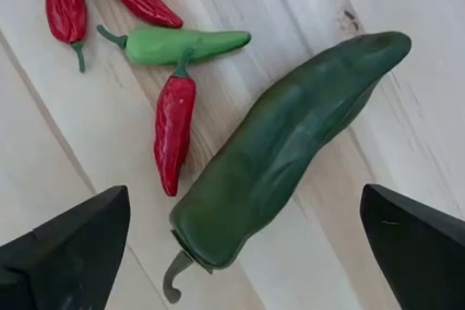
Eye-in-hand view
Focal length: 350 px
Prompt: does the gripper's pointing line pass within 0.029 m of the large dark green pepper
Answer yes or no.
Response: yes

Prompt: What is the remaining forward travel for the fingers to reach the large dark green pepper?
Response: The remaining forward travel before the fingers are even with the large dark green pepper is 0.038 m.

